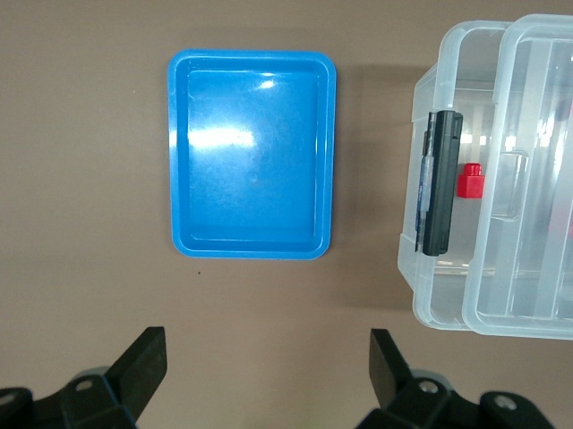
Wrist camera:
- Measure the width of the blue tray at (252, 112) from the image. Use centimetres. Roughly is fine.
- ~26cm
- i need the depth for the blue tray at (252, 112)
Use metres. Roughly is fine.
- ~0.57m
